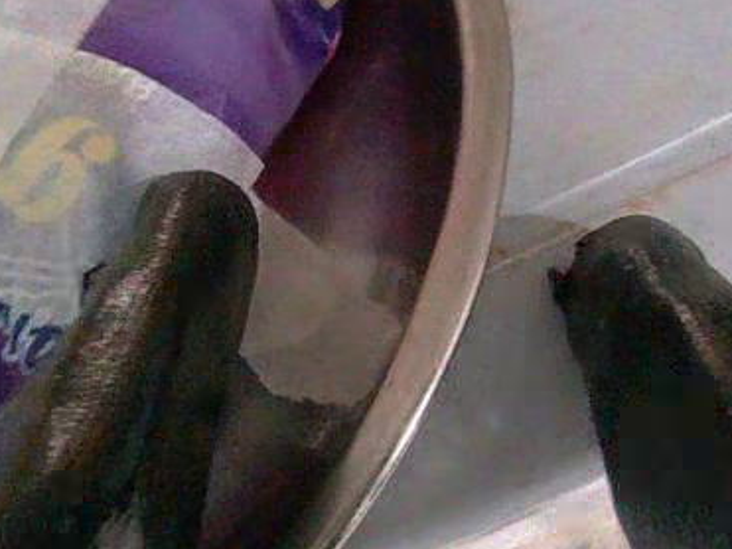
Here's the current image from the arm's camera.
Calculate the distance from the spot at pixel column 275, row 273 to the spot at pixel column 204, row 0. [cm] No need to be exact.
approx. 4 cm
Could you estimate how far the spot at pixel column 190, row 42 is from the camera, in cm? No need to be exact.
approx. 11 cm
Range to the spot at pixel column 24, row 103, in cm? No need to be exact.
approx. 10 cm
